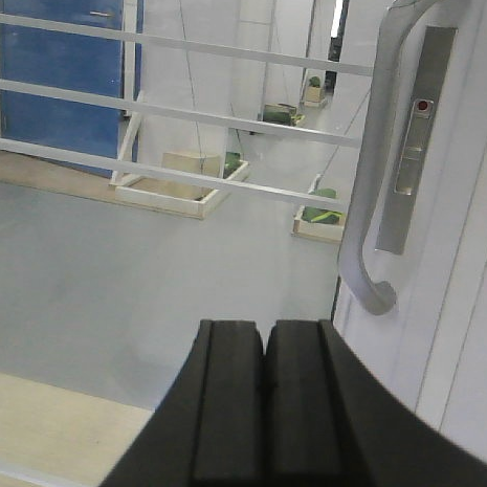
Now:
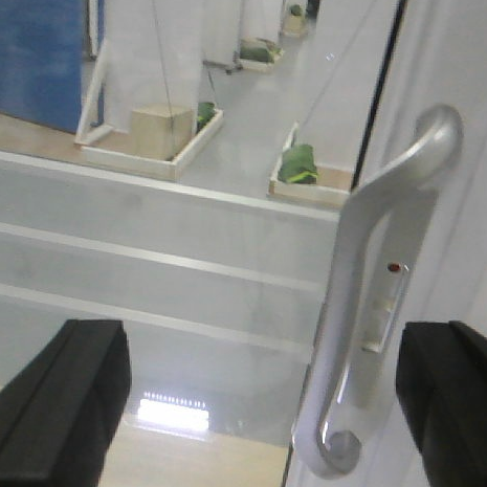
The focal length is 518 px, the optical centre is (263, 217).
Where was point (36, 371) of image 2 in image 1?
on the gripper
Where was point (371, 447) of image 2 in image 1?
[405, 293]
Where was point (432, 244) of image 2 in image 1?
[453, 82]
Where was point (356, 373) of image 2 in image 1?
[391, 214]
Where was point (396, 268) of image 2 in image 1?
[424, 106]
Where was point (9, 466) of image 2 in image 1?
on the gripper
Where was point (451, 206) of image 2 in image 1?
[467, 44]
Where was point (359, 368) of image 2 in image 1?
[394, 209]
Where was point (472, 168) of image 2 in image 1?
[483, 7]
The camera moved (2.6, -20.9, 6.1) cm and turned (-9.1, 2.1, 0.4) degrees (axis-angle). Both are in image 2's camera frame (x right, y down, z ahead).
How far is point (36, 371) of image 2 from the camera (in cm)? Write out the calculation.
In image 1: it moves with the camera, so can't triangulate
Depth by eye ≈ 9.6 cm
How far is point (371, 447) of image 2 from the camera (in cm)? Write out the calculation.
In image 1: (405, 293)
Lens distortion: small
Without the rotation = (405, 293) rotated by (9.1, -2.1, -0.4) degrees = (384, 209)
Disparity in y = 209 - 447 = -238 px
Pixels from centre = 209 - 217 = -8 px
Depth = (focal length · move down - pixels from centre · move ahead) / disparity = (518 · (-20.9) - (-8) · 6.1) / (-238) = (-10826.2 - (-48.8)) / (-238) = -10777.4 / (-238) = 45.3 cm
